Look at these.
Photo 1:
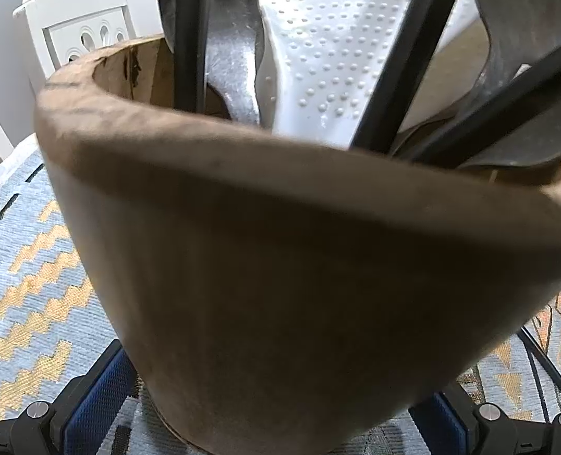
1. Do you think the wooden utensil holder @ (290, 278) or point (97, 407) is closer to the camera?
The wooden utensil holder @ (290, 278)
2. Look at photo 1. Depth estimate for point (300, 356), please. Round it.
About 0.05 m
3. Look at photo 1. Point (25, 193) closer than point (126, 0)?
Yes
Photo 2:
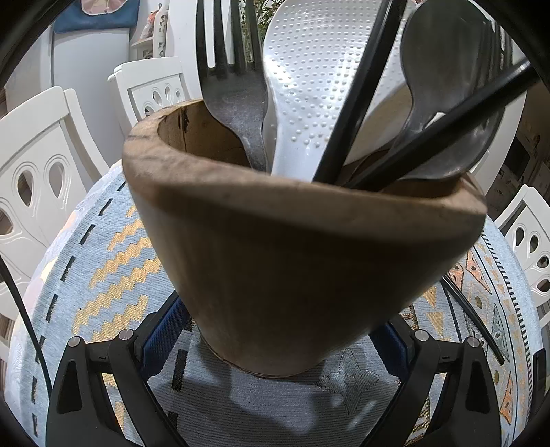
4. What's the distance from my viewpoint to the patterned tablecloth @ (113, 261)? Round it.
About 0.14 m
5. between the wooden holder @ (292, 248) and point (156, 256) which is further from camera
Point (156, 256)
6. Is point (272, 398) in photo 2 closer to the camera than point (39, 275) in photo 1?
Yes
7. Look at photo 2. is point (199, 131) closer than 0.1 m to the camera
Yes
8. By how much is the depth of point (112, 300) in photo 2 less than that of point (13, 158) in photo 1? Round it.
0.10 m
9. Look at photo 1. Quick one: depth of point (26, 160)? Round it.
About 0.20 m
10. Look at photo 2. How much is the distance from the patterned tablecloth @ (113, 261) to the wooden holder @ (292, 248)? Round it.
About 0.18 m
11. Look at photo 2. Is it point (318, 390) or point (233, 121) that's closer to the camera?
Point (233, 121)
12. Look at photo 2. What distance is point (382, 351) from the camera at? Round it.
About 0.08 m
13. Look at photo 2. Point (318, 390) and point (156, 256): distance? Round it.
About 0.15 m
